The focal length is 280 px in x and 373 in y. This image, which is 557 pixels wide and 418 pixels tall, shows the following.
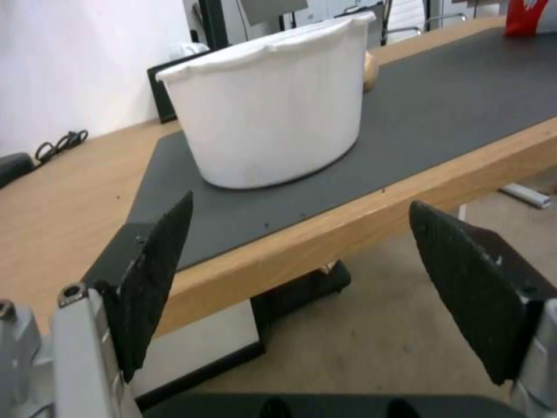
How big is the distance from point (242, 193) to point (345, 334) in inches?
37.15

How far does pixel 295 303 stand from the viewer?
46.56 inches

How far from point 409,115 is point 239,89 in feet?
0.699

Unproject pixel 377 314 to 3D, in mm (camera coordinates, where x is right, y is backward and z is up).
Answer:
(398, -1129, -317)

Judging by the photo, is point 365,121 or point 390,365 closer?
point 365,121

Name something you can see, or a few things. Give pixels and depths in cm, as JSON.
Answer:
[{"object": "white bowl", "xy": [272, 105], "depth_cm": 22.6}]

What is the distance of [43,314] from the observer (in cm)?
20.1

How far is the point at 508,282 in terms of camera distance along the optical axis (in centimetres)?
7.6

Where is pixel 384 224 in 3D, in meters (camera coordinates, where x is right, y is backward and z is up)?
(0.082, -0.217, -0.009)

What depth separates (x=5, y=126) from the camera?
0.694 m

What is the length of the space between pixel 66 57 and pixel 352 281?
117.6cm

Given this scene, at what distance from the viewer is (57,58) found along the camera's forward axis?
2.228 feet

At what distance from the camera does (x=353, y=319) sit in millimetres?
1132

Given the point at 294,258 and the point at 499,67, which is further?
the point at 499,67

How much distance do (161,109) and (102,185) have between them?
0.287 m

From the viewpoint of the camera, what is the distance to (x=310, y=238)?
20.4cm

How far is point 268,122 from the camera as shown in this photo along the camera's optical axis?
0.762ft

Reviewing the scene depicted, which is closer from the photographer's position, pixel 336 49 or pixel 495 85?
pixel 336 49
